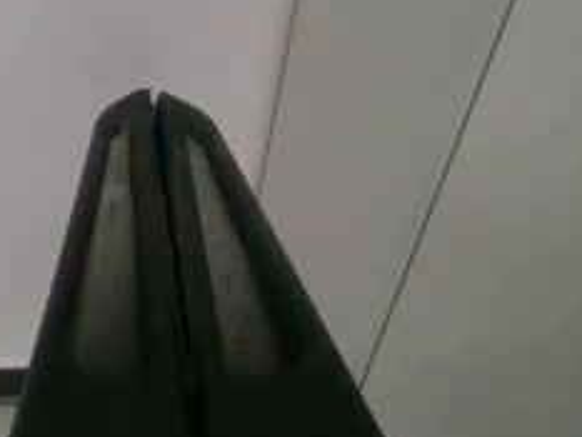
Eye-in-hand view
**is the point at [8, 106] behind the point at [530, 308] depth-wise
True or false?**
true

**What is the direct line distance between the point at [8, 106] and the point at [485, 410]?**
I get 414 millimeters.

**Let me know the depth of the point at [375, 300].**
The point at [375, 300] sits about 503 millimeters away.

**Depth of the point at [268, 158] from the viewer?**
Estimated at 719 millimeters.

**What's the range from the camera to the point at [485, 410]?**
The camera is 597 millimeters from the point at [485, 410].

